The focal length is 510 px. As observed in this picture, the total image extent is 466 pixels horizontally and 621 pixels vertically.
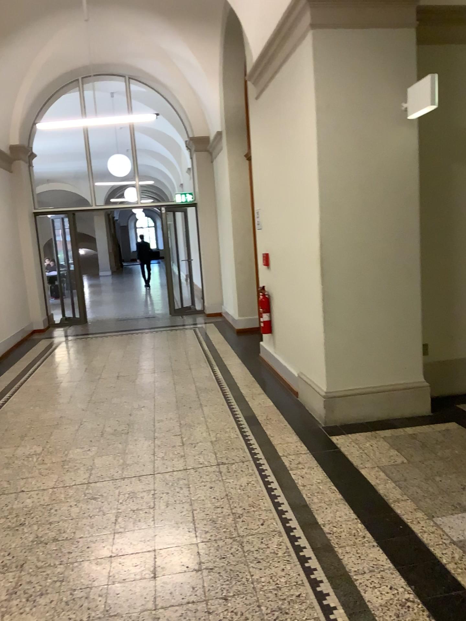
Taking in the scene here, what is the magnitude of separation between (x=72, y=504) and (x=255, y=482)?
1.03 meters

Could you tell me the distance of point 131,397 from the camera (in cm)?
477

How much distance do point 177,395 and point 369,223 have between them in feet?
7.57

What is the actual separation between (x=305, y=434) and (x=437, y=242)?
187cm

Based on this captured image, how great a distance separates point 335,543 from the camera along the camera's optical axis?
2355mm

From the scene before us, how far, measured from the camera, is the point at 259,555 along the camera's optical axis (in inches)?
91.0

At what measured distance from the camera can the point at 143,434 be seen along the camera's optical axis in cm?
387

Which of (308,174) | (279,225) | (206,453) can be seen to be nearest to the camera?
(206,453)

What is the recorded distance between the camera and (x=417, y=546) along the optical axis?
90.3 inches

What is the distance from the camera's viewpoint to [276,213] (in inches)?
190

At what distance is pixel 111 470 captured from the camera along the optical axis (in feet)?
10.8

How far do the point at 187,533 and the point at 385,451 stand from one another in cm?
143

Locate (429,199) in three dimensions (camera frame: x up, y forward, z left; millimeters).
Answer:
(878, 4117, -1564)

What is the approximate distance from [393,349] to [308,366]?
26.7 inches

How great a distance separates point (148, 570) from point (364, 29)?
3576 mm

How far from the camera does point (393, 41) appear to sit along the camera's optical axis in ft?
11.8

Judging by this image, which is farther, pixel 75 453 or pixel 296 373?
pixel 296 373

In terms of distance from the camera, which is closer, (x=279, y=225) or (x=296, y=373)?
(x=296, y=373)

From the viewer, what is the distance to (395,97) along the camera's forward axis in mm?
3641

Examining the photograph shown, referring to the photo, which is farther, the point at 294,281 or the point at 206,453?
the point at 294,281

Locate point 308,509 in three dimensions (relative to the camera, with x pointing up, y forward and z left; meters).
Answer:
(-1.03, 2.65, -0.38)

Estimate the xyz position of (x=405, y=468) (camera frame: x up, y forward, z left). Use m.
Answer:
(-0.94, 3.03, -1.01)

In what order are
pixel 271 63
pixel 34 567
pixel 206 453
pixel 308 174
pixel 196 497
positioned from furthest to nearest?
pixel 271 63 → pixel 308 174 → pixel 206 453 → pixel 196 497 → pixel 34 567
